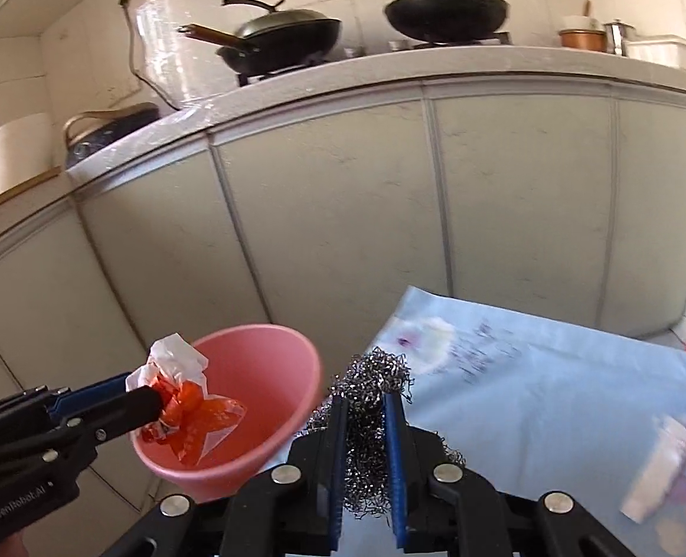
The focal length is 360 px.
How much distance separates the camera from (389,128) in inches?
23.62

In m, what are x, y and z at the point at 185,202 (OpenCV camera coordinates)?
(-0.319, -0.159, 0.678)

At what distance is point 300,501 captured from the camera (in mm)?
69

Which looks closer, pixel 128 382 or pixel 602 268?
pixel 128 382

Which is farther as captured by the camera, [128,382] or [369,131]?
[369,131]

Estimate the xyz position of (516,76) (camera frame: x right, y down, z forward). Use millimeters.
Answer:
(300, -372, 527)

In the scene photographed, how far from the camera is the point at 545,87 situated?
0.529m

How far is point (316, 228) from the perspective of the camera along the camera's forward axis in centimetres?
69.7

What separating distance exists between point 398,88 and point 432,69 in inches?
2.67

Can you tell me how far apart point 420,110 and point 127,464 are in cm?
98.0

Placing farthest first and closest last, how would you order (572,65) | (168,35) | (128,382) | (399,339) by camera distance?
(168,35)
(572,65)
(399,339)
(128,382)

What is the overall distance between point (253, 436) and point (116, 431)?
0.397 m

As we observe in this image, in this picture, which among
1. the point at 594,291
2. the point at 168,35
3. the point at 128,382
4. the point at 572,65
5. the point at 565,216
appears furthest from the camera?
the point at 168,35

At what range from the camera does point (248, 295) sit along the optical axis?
0.775 metres

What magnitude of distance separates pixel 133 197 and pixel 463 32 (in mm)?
814

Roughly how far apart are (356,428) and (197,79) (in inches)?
51.89

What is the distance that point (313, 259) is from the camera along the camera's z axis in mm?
729

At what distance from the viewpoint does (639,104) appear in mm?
504

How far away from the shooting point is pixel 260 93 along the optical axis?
56.4 centimetres

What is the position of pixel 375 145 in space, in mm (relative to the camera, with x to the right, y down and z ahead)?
(55, -237, 616)

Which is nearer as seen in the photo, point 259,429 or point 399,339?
point 399,339

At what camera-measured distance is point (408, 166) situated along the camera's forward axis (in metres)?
0.630

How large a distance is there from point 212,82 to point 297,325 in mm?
907
